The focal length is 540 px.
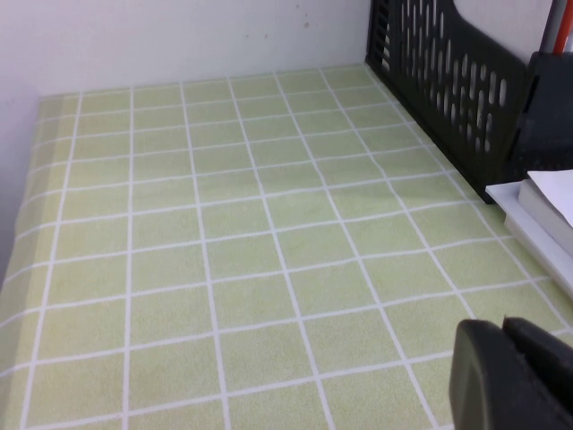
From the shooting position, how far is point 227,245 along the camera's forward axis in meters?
0.369

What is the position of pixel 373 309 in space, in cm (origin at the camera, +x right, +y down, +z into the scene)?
(5.1, 5.3, 32.6)

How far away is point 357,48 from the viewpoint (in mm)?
597

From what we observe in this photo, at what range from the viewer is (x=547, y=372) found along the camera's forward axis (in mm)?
91

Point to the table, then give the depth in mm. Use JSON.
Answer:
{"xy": [224, 224], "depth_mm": 387}

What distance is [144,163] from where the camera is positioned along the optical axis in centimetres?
44.9

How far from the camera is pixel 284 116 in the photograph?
51.2 cm

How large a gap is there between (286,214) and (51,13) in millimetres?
310

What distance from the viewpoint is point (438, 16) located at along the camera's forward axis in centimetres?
44.6

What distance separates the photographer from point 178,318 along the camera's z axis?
0.320m

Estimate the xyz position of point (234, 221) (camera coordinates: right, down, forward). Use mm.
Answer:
(-39, 1, 390)

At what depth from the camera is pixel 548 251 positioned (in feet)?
1.128

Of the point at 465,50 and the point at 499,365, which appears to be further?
the point at 465,50

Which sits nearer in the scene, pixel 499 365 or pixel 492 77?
pixel 499 365

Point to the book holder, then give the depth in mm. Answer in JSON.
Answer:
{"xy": [447, 81], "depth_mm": 445}

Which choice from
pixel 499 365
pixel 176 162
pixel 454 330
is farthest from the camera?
pixel 176 162

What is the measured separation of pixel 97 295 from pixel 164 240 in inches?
2.36

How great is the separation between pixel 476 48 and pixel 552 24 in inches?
2.82

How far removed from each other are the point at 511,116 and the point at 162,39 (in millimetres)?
345
